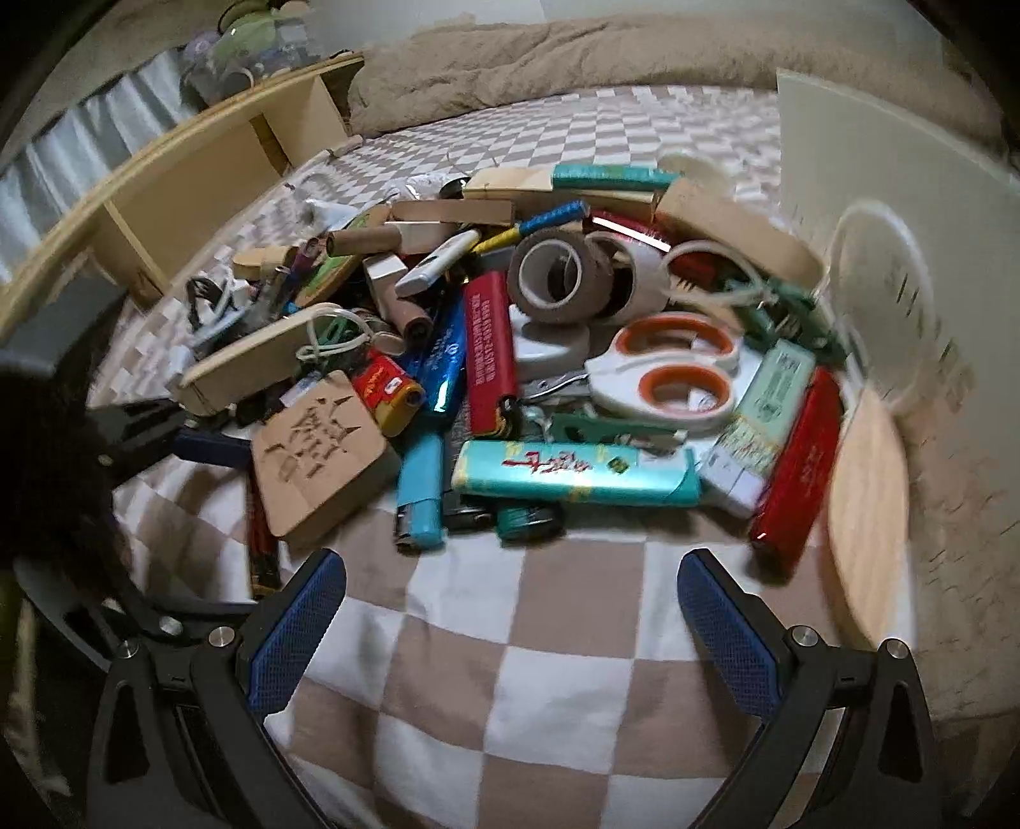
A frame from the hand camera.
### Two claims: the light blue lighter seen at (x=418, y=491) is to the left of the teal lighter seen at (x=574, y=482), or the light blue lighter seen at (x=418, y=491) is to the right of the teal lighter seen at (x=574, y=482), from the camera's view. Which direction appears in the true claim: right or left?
left

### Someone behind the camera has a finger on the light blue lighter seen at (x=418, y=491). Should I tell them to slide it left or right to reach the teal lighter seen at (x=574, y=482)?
right

